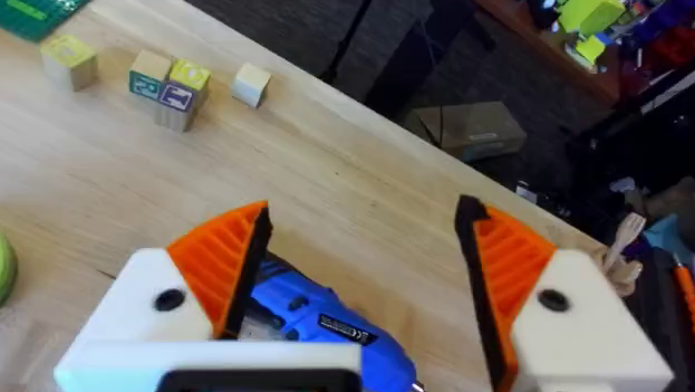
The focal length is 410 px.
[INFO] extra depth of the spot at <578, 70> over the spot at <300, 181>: 0.704 m.
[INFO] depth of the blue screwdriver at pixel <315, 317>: 0.323 m.
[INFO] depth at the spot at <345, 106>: 0.516 m.
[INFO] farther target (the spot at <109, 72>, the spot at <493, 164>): The spot at <493, 164>.
